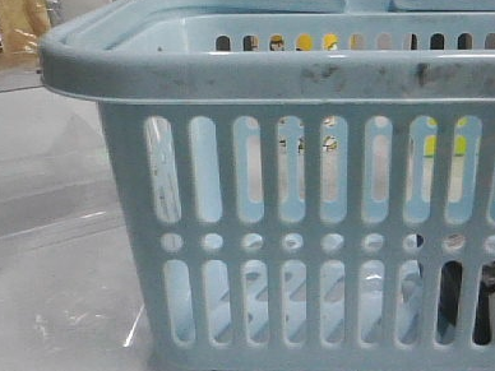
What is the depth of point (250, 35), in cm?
44.4
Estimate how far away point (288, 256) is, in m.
0.300
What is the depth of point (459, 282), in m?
0.305
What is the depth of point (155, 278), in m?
0.312
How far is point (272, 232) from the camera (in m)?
0.295
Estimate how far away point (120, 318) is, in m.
0.395
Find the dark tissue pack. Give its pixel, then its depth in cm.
(481, 334), 32.6 cm
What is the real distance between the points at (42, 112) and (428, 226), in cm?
65.9
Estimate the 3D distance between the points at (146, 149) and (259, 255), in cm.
7.2
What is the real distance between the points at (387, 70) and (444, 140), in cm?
4.8
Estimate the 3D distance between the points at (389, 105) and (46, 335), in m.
0.258
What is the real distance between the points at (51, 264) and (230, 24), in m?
0.216
